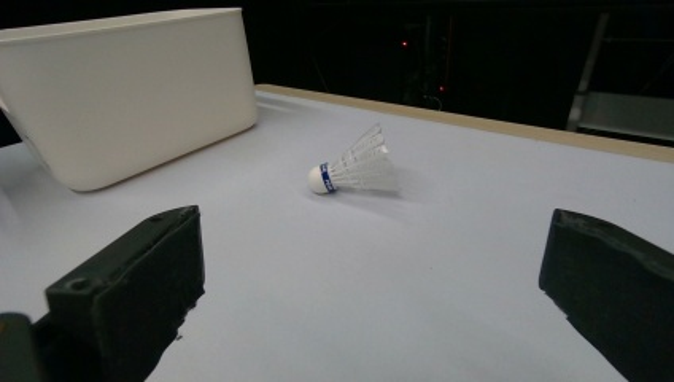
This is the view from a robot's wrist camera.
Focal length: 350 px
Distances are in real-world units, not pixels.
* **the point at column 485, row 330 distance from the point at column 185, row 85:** 0.37 meters
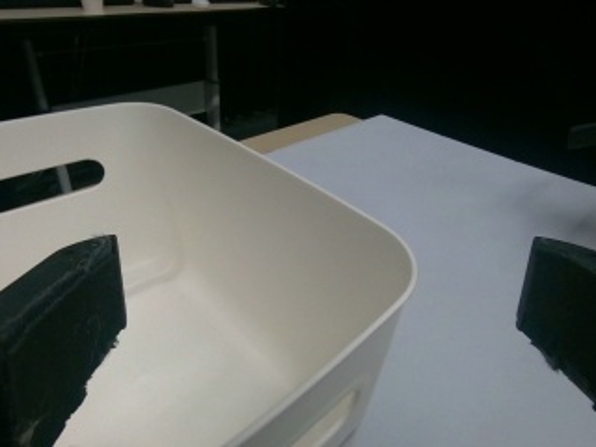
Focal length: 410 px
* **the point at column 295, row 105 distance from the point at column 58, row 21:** 0.98 meters
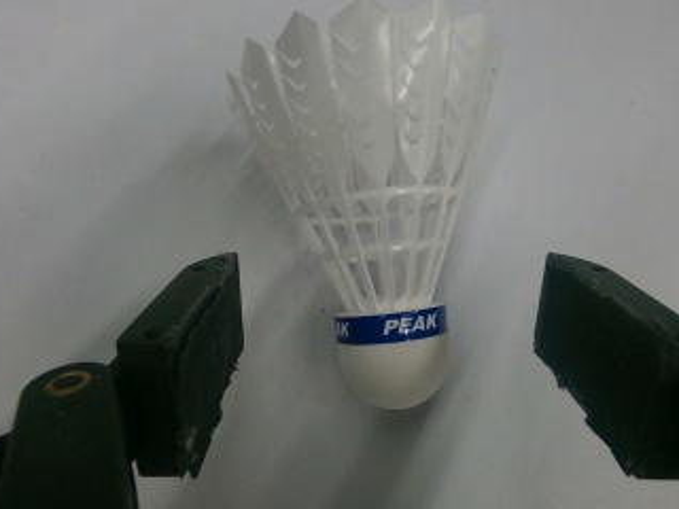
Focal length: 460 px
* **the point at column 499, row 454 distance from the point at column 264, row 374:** 0.07 meters
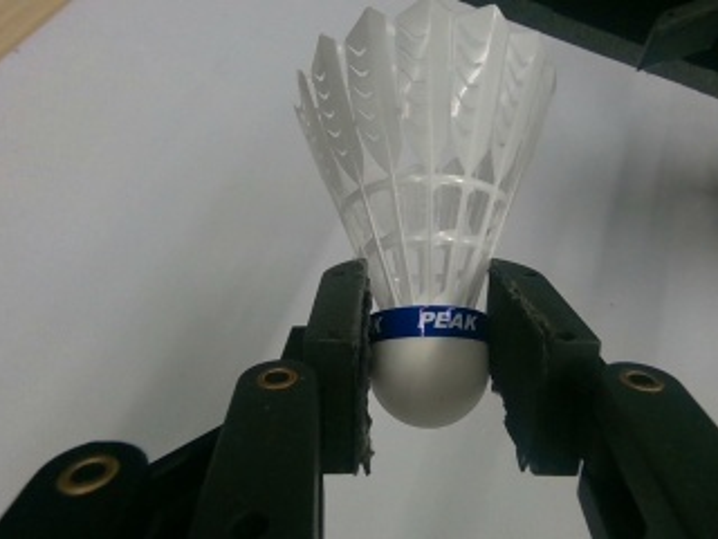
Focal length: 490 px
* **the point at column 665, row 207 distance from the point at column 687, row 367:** 0.11 meters
